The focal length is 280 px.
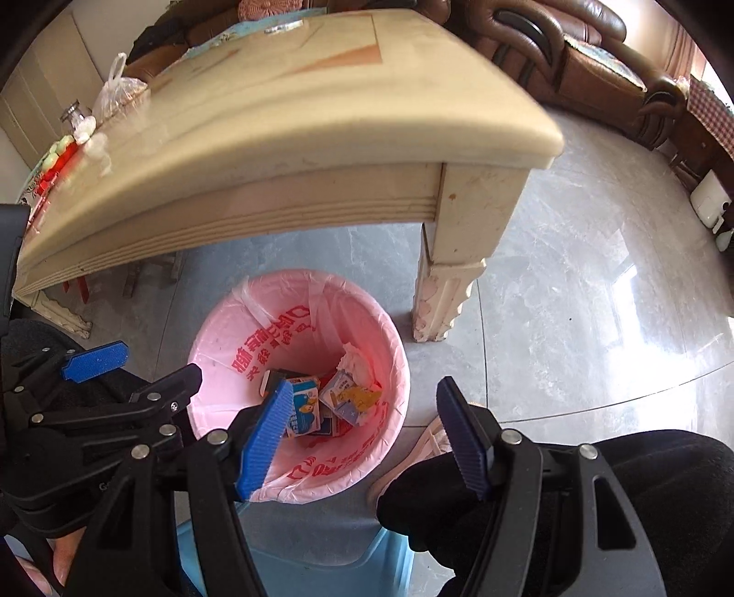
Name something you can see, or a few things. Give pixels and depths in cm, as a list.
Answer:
- table [275,138]: 14.4 cm
- grey floor [573,299]: 55.5 cm

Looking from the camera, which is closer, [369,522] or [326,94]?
[326,94]

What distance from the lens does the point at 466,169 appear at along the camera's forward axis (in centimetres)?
17.2

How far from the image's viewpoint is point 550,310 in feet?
1.809

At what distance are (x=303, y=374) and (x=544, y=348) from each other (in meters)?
0.506

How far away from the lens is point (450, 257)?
28.1 centimetres

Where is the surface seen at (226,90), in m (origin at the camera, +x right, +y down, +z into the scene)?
(-0.142, -0.228, 0.200)

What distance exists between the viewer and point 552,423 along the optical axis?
1.505ft

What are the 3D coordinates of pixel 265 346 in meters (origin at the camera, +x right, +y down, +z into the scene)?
(-0.155, 0.058, 0.425)

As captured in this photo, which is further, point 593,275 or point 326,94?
point 593,275

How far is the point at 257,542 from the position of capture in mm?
406

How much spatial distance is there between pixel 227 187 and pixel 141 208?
0.287 ft

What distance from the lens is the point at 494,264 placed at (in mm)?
612

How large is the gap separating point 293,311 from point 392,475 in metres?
0.334

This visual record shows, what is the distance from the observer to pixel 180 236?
0.244 meters

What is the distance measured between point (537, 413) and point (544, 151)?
1.712 feet

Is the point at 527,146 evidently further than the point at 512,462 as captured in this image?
Yes

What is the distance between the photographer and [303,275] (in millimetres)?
322
